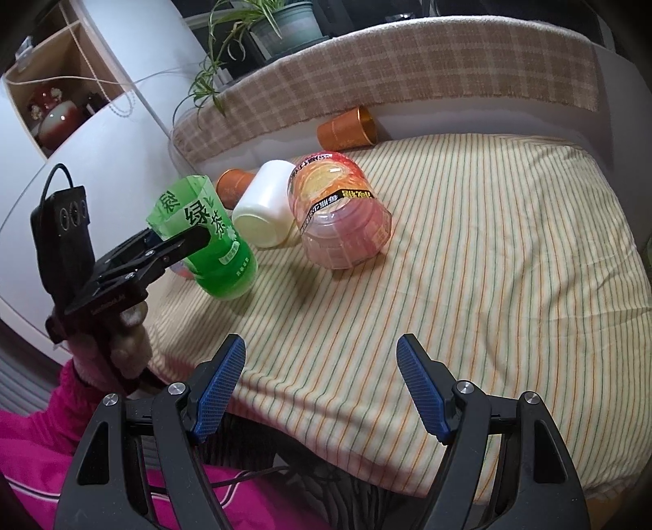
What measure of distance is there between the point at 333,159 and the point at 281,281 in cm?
13.5

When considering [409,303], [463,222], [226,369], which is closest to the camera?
[226,369]

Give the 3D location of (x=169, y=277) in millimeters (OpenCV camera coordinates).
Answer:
(-268, 11, 386)

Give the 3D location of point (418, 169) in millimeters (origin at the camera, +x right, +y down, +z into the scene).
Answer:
(124, -130, 284)

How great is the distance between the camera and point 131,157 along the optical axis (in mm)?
455

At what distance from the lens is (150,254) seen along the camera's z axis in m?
0.145

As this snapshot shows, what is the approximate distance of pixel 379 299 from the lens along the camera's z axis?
204mm

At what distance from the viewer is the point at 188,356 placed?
249 millimetres

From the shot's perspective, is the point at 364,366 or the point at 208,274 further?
the point at 208,274

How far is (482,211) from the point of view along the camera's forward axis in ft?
0.677

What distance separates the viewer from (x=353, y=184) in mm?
191

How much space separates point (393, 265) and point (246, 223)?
165mm

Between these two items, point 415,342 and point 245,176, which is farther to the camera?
point 245,176

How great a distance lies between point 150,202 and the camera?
20.93 inches

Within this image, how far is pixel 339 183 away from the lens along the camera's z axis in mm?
190

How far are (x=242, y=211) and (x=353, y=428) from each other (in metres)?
0.235

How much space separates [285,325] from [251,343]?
39 millimetres
